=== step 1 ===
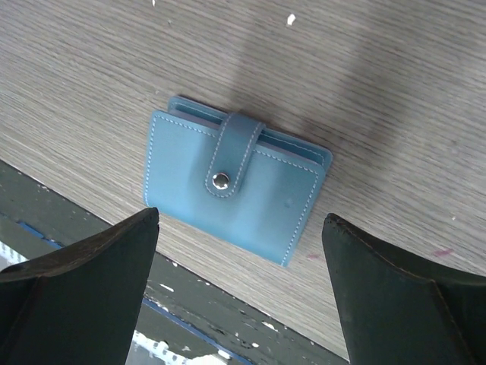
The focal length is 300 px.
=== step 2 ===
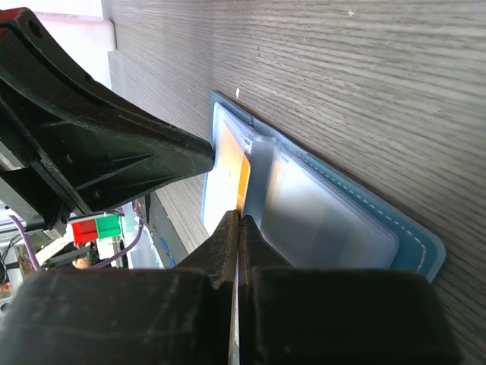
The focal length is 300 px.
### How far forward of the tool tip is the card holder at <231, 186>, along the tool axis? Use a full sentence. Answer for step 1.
Only counting the approach direction, the card holder at <231, 186> is forward of the fingertip plane by 25 mm.

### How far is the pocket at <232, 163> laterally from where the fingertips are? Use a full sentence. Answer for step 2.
The sideways correction needed to align the end effector with the pocket at <232, 163> is 3 mm left.

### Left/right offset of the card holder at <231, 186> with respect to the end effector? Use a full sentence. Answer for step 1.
The left-right offset of the card holder at <231, 186> with respect to the end effector is 4 mm left.

